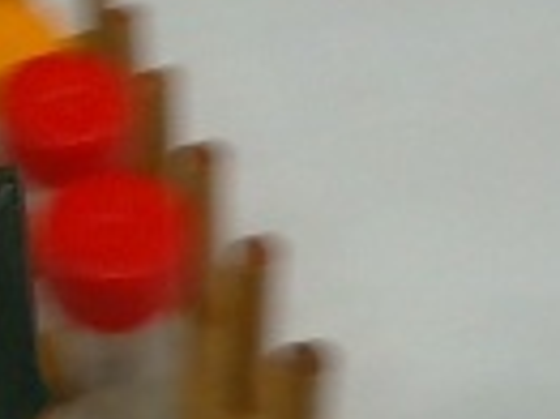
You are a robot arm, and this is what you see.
<question>Could you estimate how far point (446, 74) is from the camera?</question>
<answer>352 millimetres</answer>
<question>Which of point (344, 147) and point (476, 305) is the camera farther from?</question>
<answer>point (344, 147)</answer>
<question>What's the depth to point (284, 61)?</question>
<answer>356 millimetres</answer>
<question>I need to know if point (335, 79) is closer than 150 millimetres to the camera. Write 1 for yes and 0 for no.</question>
<answer>0</answer>
<question>In this picture, how far from the camera is point (57, 237)?</question>
<answer>138 millimetres</answer>
<question>Checking: how far is point (536, 66) from my camera right now?</question>
<answer>357 millimetres</answer>
<question>What's the distance between point (344, 147) and point (446, 74)?</question>
<answer>58 millimetres</answer>
<question>Not the pixel distance, the real one: how far is point (476, 305) from point (284, 61)?</question>
<answer>129 millimetres</answer>
